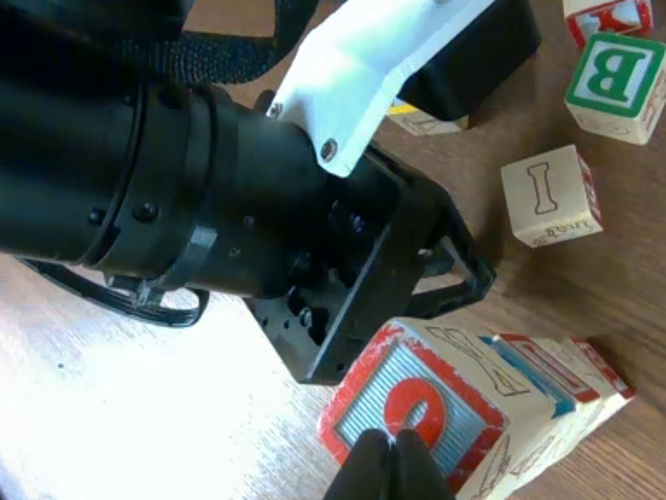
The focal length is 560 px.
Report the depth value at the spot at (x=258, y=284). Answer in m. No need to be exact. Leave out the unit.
0.17
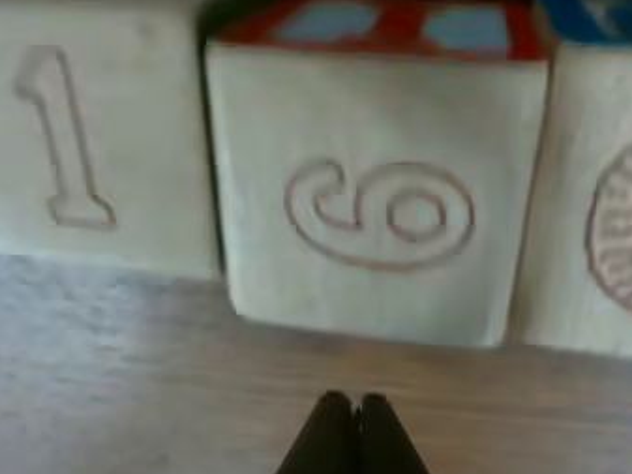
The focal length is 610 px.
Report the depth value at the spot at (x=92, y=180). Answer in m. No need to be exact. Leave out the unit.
0.06
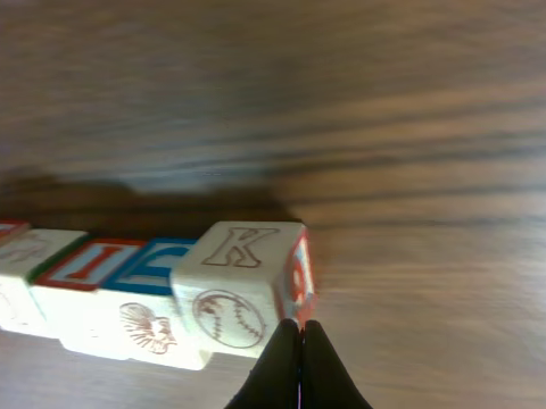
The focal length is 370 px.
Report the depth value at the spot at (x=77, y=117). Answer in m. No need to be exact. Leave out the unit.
0.13
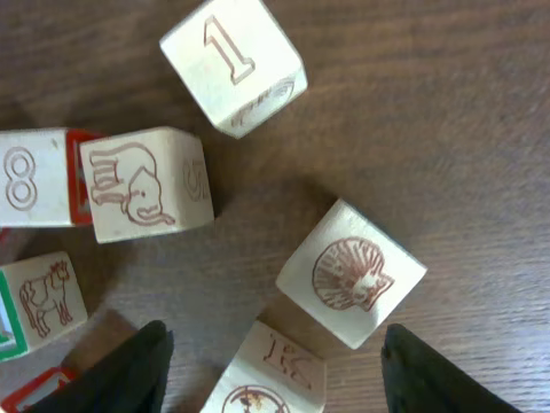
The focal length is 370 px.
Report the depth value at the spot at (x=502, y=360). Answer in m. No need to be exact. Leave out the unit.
0.13
